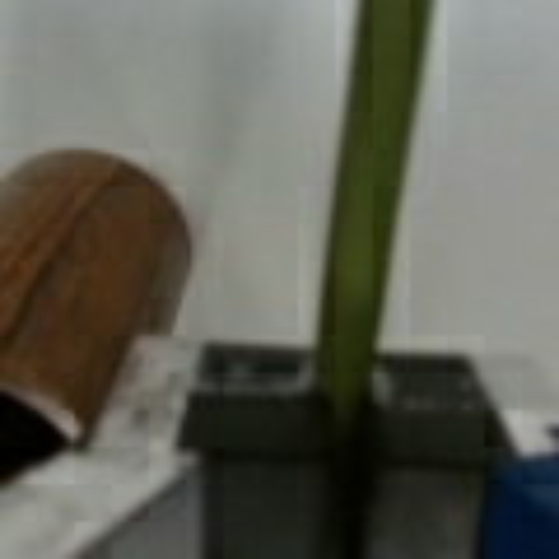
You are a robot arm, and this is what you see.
**Tell me the distance from the viewpoint to the vase at pixel (81, 314).**
0.197 metres

**Measure the straight-line distance from pixel (477, 90) to the vase at pixel (81, 314).**
0.176 metres

**At what distance from the camera does pixel (309, 291) appear?**
0.324 metres

**Distance of pixel (170, 300) relative to pixel (309, 291)?**
0.080 metres

